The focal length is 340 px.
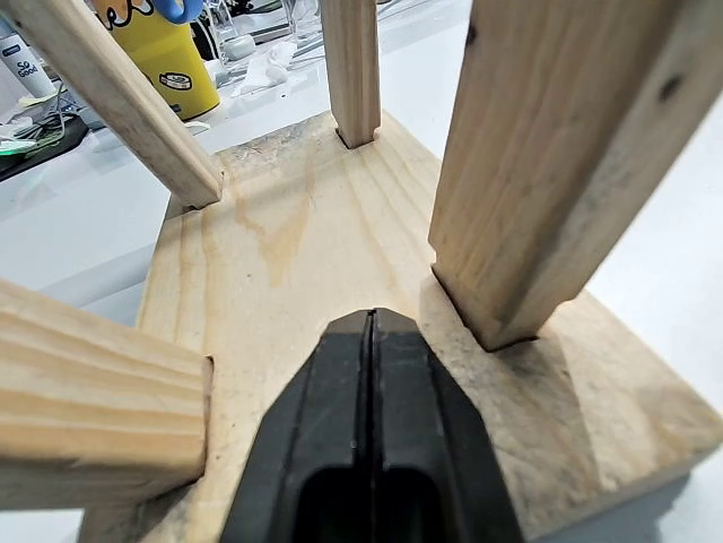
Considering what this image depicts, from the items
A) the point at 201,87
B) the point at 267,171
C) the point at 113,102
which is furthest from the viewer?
the point at 201,87

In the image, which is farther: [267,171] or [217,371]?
[267,171]

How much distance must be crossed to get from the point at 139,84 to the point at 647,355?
210 millimetres

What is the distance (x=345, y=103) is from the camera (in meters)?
0.176

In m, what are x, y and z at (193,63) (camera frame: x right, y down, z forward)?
(-0.217, -0.286, 0.424)

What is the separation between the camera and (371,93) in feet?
0.577

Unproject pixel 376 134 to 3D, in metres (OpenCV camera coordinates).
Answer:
(0.004, -0.089, 0.188)

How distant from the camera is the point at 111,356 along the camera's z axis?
82 millimetres

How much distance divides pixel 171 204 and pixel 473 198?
17.2cm

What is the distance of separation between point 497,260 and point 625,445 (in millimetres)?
46

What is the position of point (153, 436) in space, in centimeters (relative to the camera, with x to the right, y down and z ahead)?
(-5.0, 3.2, 7.9)

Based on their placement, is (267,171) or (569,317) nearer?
(569,317)

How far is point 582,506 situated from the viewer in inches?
2.60

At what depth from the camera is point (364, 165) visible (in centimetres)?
17.0

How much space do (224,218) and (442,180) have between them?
115 millimetres

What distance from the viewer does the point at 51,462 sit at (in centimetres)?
6.2

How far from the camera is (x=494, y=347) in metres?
0.088

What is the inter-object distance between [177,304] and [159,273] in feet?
0.087

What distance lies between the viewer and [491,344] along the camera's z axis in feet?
0.285

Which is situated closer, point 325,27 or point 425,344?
point 425,344

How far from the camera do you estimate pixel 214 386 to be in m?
0.101

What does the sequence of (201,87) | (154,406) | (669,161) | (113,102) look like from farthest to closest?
(201,87) → (113,102) → (154,406) → (669,161)
